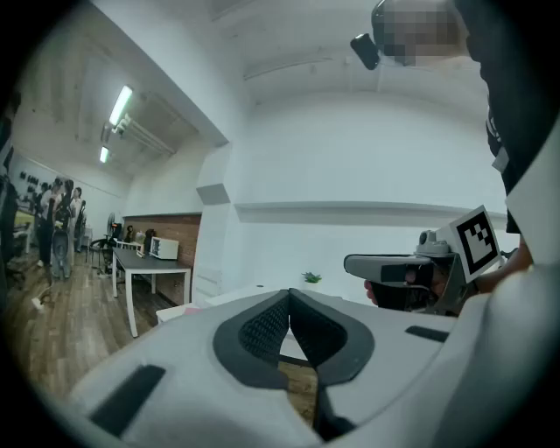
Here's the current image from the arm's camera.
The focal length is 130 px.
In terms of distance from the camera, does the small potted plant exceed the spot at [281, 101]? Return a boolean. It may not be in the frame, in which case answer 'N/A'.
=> False
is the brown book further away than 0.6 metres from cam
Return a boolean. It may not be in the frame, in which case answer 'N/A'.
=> N/A
